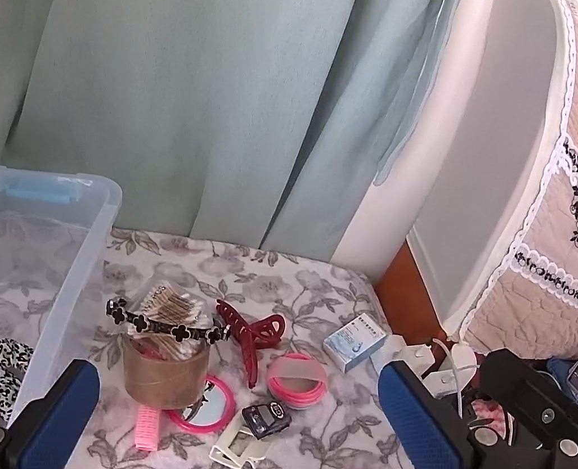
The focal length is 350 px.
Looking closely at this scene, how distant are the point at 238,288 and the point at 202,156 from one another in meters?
0.19

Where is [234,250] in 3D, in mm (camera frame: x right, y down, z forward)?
(-83, 24, 522)

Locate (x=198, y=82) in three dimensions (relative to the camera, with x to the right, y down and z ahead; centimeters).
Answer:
(-9.9, -18.0, 36.5)

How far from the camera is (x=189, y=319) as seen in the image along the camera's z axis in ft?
1.01

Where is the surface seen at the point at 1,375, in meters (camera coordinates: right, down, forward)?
(-0.273, 0.132, 0.225)

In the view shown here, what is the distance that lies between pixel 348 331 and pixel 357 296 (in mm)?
128

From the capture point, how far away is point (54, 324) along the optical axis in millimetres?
167

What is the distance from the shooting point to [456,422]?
0.241ft

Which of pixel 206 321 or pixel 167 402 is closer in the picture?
pixel 167 402

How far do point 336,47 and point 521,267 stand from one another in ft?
1.09

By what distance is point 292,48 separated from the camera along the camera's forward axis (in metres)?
0.33

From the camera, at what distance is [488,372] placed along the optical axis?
0.10 meters

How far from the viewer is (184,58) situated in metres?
0.34

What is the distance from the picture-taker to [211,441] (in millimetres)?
283

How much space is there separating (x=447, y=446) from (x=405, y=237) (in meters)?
0.53

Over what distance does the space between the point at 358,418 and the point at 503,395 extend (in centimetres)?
30.8

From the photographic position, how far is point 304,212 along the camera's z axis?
50.4 cm

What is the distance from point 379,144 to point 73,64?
0.40 m

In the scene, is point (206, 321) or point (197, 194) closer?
point (206, 321)

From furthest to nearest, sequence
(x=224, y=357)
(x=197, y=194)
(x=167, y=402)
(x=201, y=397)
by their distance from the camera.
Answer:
(x=197, y=194)
(x=224, y=357)
(x=201, y=397)
(x=167, y=402)

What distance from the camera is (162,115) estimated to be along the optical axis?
378 millimetres

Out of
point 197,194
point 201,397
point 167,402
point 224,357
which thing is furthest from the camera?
point 197,194

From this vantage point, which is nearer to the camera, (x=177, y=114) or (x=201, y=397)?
(x=201, y=397)
